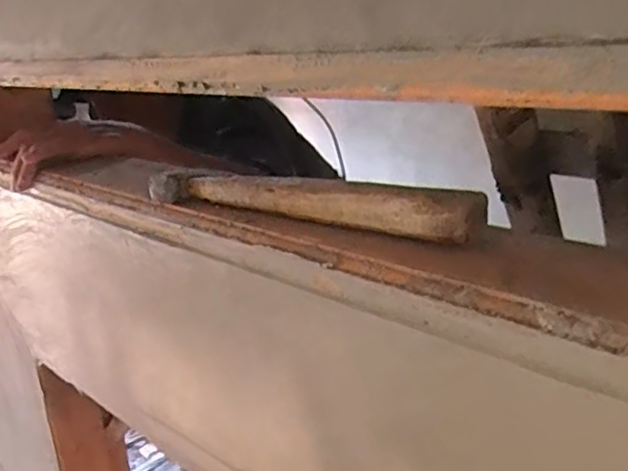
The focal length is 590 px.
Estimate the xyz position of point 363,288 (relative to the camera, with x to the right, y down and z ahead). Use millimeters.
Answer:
(29, 31, 355)

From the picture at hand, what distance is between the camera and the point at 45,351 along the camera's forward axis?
2.441ft

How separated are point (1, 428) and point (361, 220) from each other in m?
0.980

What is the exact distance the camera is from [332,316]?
1.245 ft

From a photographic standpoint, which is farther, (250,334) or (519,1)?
(250,334)

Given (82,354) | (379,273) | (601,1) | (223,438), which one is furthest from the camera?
(82,354)

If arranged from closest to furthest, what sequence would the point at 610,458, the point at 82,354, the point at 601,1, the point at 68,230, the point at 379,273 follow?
the point at 601,1 → the point at 610,458 → the point at 379,273 → the point at 68,230 → the point at 82,354

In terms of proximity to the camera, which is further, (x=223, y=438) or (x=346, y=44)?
(x=223, y=438)

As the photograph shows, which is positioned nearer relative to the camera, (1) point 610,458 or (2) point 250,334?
(1) point 610,458

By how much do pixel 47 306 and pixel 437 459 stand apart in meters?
0.537

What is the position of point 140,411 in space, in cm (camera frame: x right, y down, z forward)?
(-17.9, 18.1, 60.6)

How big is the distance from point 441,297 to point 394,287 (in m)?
0.028

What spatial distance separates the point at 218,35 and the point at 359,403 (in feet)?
0.823

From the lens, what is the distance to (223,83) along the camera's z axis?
383 millimetres

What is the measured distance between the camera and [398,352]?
35.3 cm

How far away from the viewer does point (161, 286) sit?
1.661 ft

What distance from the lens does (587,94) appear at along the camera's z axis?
0.819 ft

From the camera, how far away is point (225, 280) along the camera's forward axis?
0.444m

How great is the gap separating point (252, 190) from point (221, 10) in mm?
133

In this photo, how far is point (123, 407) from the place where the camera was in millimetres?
636

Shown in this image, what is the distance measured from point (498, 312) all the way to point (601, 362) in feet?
0.164

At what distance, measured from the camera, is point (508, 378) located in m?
0.309

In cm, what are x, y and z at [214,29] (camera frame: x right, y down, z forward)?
(-6.4, -13.3, 37.0)
